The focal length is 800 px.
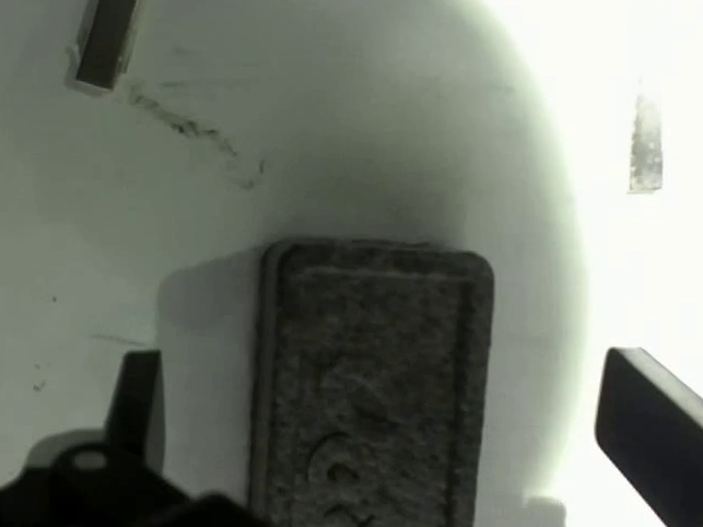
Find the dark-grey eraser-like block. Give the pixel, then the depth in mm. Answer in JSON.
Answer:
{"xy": [373, 338], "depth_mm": 186}

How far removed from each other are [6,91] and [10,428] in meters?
0.088

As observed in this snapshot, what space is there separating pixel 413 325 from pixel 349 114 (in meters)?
0.062

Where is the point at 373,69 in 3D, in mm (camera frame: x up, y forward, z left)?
(51, 216, -5)

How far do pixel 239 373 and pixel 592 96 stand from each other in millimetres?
118

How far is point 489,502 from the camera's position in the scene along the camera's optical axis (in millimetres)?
217

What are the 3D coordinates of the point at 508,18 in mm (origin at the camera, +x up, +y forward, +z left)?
(64, 221, -40)

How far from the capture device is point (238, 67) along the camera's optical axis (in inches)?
8.27

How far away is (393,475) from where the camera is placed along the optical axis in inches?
7.17

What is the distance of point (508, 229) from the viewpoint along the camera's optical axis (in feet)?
0.721

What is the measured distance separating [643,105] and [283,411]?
126mm

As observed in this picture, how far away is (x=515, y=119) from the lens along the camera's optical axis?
22.1 cm

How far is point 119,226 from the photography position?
0.204 m

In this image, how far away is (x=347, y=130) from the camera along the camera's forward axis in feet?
0.702

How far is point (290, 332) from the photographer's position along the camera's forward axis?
0.184 meters
